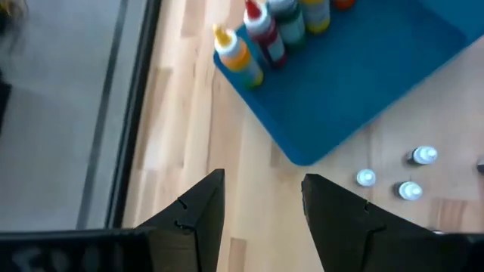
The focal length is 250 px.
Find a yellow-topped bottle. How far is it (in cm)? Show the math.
Position in the image: (237, 60)
Opposite edges: (225, 66), (246, 45)
Size in the image = sqrt((246 - 225)^2 + (66 - 45)^2) = 30 px
Actual size ≈ 3.3 cm
Distance from the camera = focal length * actual size / size in the image = 250 * 3.3 / 30 = 27.5 cm
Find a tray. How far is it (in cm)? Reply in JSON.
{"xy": [389, 41], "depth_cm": 29.7}
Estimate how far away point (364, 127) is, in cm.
29.0
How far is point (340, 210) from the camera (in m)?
0.073
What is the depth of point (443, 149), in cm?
26.0
